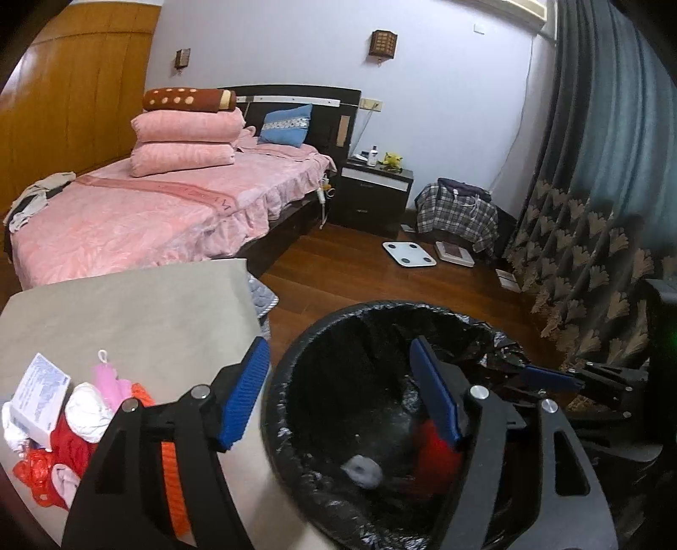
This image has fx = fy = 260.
From this vantage point, how far off is point (491, 207)?
A) 1.63 meters B) 6.42 meters C) 3.23 meters D) 12.74 meters
A
Looking at this photo, what's the depth of point (465, 210)?
A) 1.66 meters B) 0.79 meters
A
Find the depth of point (402, 235).
A) 1.90 meters B) 5.06 meters C) 3.10 meters
A
Camera-to-point (466, 195) range?
A) 2.51 meters B) 1.63 meters
B
